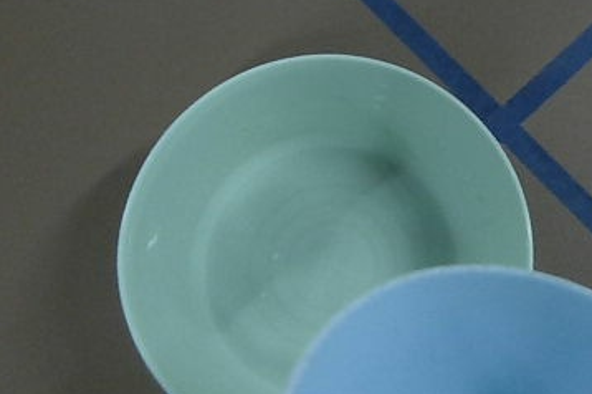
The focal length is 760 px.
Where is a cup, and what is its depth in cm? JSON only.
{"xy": [323, 177], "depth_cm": 27.0}
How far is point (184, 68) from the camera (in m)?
0.29
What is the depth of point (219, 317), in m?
0.25
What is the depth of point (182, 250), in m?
0.25
